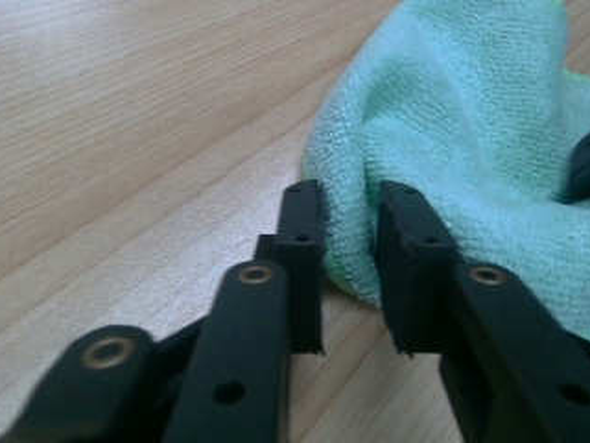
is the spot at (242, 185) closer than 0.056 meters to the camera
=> nope
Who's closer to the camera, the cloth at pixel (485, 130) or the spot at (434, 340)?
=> the spot at (434, 340)
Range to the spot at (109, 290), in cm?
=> 10.1 centimeters
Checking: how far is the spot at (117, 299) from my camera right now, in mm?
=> 101 millimeters
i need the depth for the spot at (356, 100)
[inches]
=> 4.2 inches
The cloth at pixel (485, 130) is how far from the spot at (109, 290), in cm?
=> 12.2 centimeters
